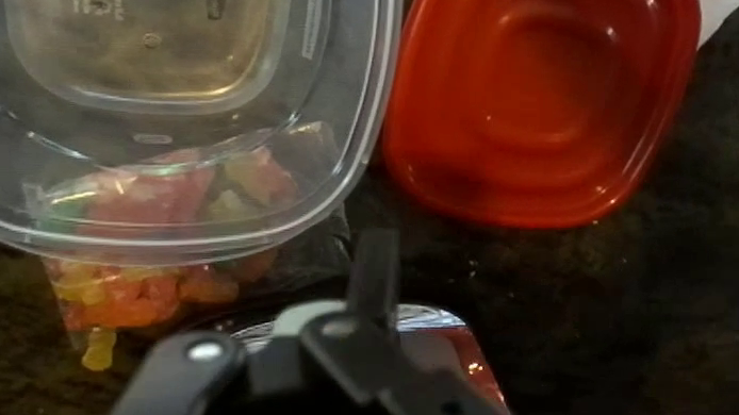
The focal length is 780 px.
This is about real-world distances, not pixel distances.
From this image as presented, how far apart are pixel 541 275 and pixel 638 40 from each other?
0.142 meters

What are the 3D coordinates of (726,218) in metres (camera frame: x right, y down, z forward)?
(0.218, 0.007, 0.464)

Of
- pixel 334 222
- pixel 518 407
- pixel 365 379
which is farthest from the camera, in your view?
pixel 518 407

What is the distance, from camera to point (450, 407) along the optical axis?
9.4 cm

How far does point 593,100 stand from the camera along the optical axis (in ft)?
1.312

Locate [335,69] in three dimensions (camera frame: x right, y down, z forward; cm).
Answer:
(-1.2, -5.2, 29.5)

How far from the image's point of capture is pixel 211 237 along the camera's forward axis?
0.942 ft

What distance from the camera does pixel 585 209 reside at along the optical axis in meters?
0.420

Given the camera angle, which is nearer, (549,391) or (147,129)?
(147,129)

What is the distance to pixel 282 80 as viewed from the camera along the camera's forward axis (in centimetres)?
33.4

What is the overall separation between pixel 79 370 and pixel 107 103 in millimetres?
143

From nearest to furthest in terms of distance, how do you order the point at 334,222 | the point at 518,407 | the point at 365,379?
the point at 365,379 → the point at 334,222 → the point at 518,407

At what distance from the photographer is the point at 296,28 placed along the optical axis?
0.321 meters

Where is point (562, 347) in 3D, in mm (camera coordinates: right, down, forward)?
(119, 86, 474)

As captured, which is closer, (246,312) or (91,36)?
(91,36)

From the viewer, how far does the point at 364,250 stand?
15.0cm

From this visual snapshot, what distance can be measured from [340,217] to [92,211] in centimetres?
12.6

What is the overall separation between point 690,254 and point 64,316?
35.1 centimetres

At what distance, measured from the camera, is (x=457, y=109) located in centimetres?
38.2

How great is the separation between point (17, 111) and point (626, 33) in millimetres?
278

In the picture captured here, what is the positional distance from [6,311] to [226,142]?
0.131m

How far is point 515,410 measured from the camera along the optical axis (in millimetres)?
487

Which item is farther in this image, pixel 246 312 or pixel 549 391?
pixel 549 391
